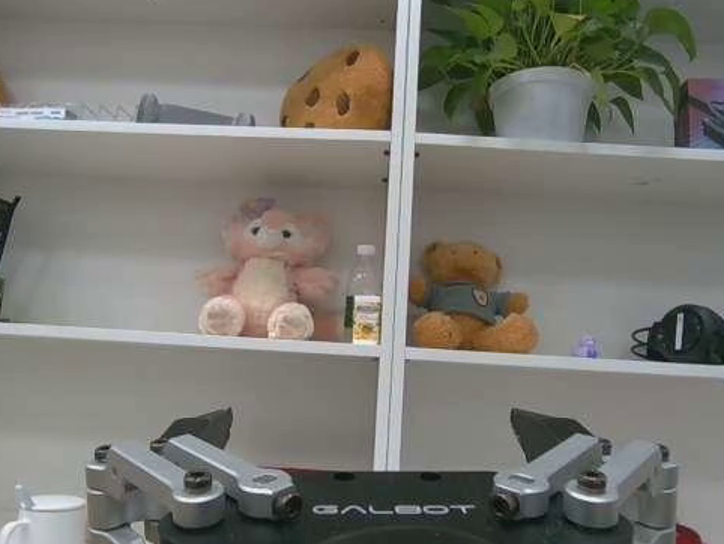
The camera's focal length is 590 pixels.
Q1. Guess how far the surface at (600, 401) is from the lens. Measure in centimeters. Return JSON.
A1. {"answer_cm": 112.1}

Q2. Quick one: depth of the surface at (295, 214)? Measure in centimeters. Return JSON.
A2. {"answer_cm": 110.2}

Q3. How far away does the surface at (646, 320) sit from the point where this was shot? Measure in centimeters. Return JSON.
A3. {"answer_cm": 114.2}

